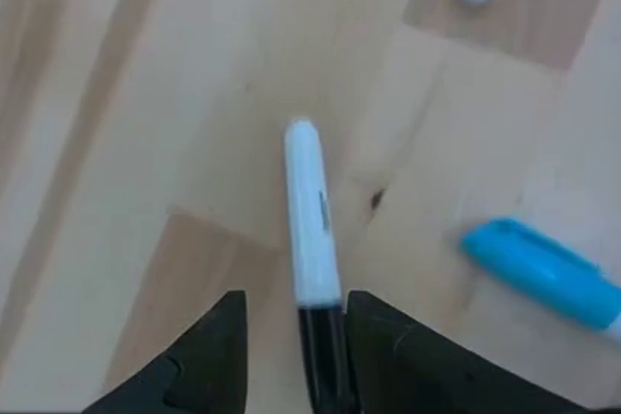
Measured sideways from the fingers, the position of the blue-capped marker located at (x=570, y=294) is 6.5 cm right.
